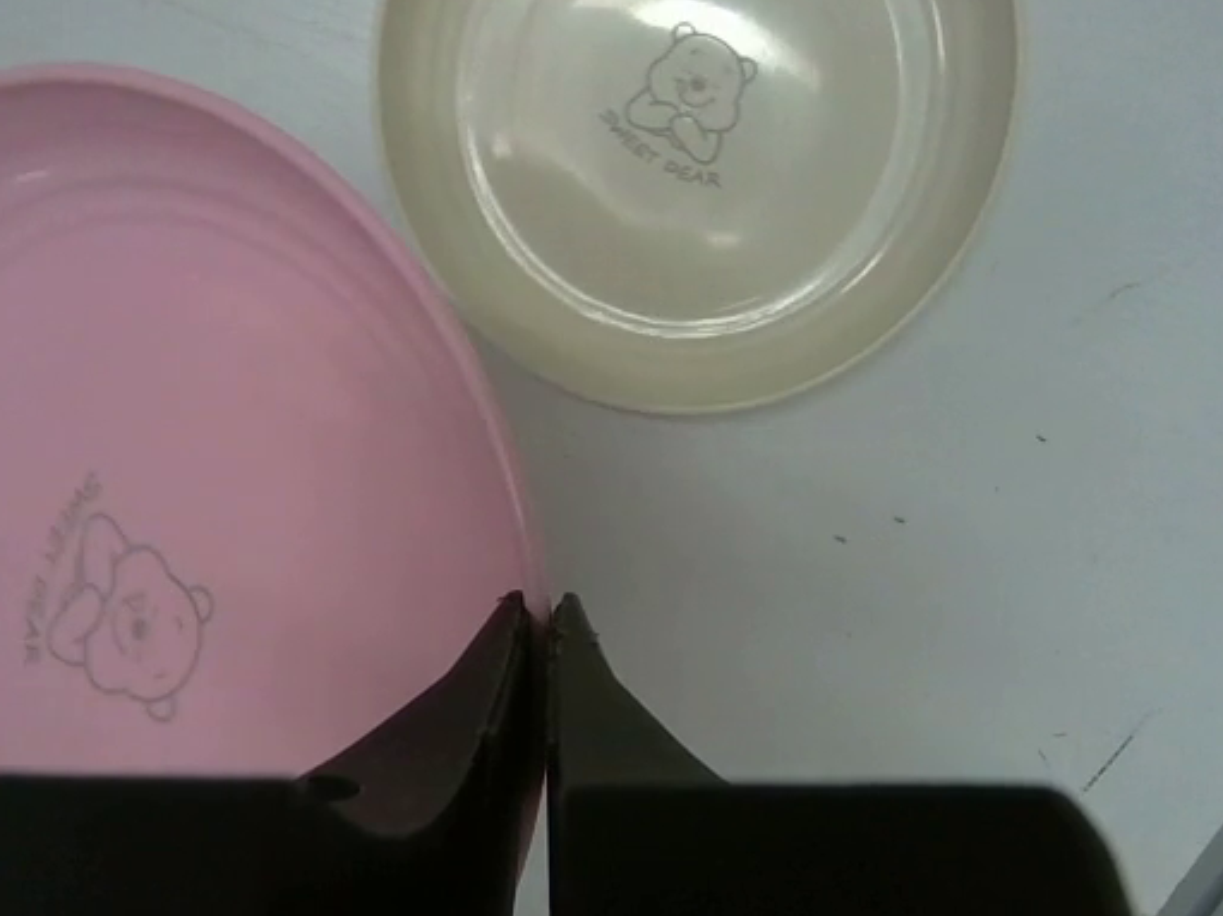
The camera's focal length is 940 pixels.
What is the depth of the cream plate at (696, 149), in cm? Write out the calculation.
Actual size ≈ 19.9 cm
Edge pixels: (389, 166), (998, 166)
Size in pixels = 998 - 389 = 609 px
Depth = focal length · actual size / size in pixels = 940 · 19.9 / 609 = 30.7 cm
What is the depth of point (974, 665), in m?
0.362
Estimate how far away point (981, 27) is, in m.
0.296
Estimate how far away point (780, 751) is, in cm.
37.9
